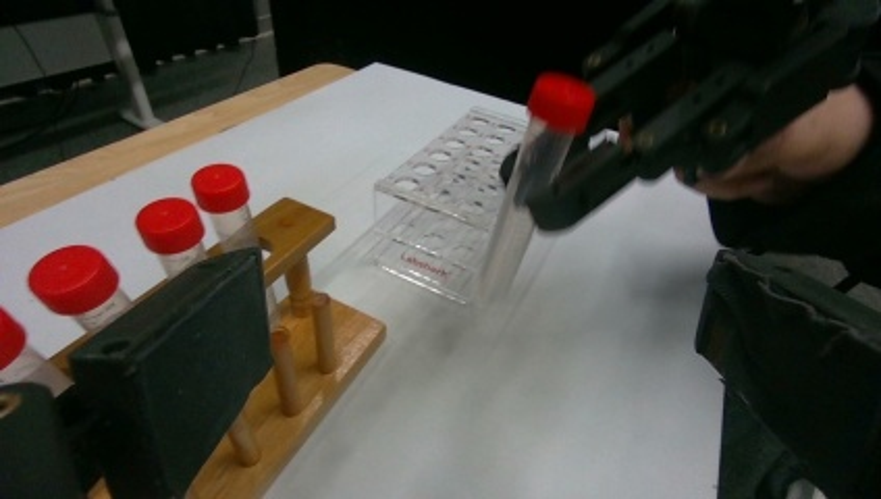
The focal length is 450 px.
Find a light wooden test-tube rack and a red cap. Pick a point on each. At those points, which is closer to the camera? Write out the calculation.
Light wooden test-tube rack: at (325, 337), depth ≈ 23.1 cm
Red cap: at (71, 277), depth ≈ 13.6 cm
Compare the depths: 13.6 < 23.1
Closer: red cap
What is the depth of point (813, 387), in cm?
6.5
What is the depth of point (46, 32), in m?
1.353
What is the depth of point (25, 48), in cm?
133.5
